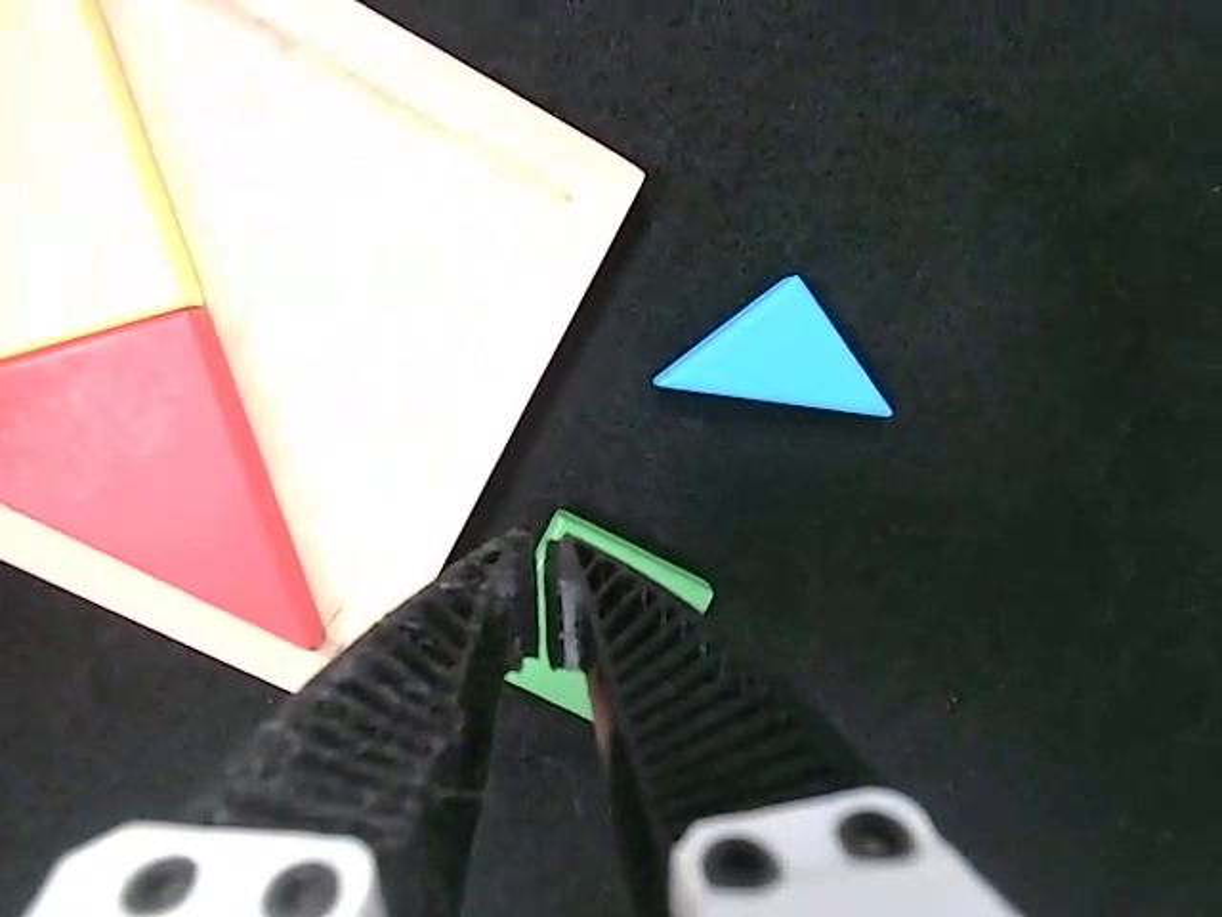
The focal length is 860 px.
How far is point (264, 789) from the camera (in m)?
0.082
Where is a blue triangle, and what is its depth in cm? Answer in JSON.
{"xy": [783, 354], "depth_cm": 16.5}
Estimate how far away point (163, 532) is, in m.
0.166
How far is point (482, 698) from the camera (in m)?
0.105
